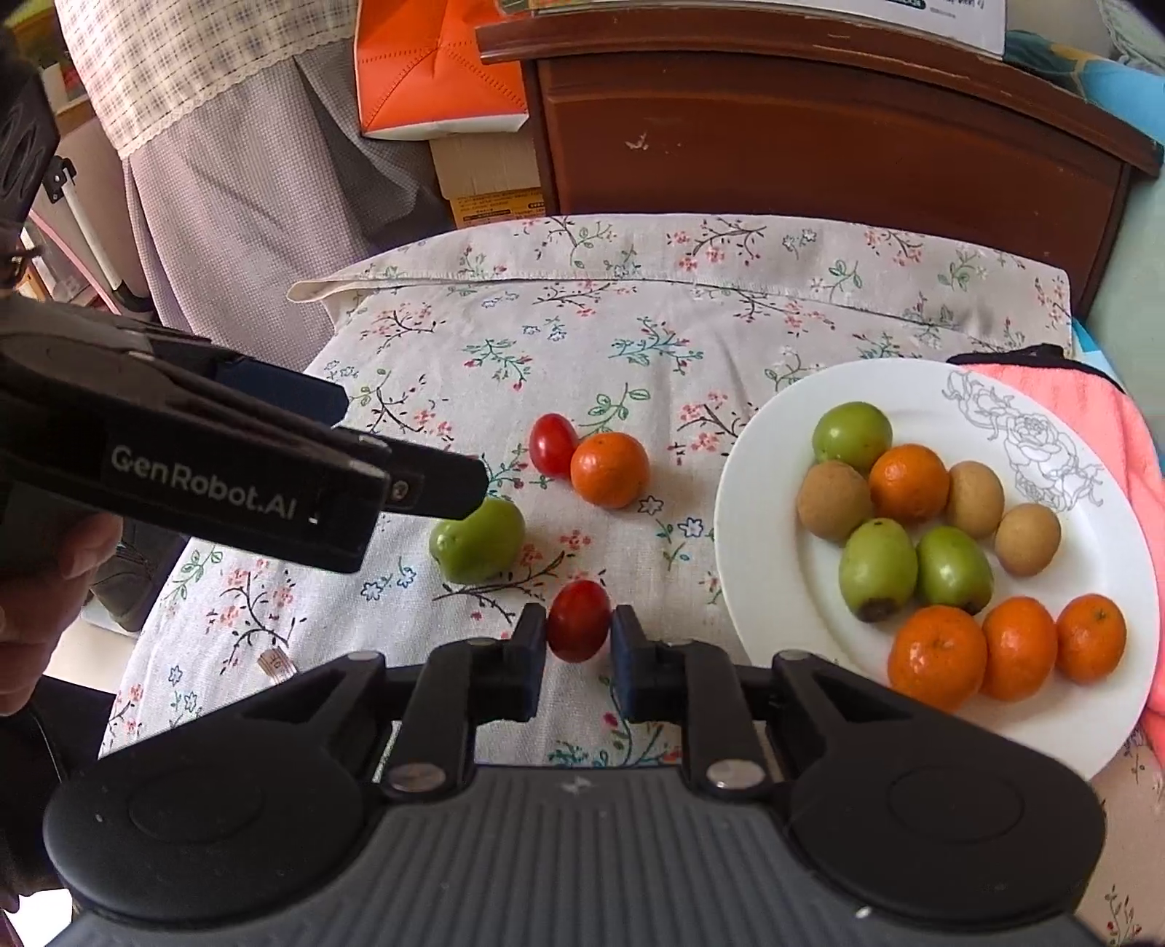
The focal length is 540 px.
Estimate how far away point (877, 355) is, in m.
0.255
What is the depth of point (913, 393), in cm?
21.3
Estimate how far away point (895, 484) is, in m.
0.165
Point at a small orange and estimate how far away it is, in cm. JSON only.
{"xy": [1021, 629], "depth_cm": 11.7}
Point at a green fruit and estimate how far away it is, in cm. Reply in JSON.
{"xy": [879, 564], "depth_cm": 14.7}
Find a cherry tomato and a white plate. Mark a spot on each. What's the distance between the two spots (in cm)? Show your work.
Cherry tomato: at (580, 613), depth ≈ 13.4 cm
White plate: at (778, 573), depth ≈ 17.1 cm
Gap in the image plane ≈ 6.7 cm
Depth gap = 17.1 - 13.4 = 3.7 cm
Straight-line distance = √(gap in the image plane² + depth gap²) = √(6.7² + 3.7²) = 7.7 cm
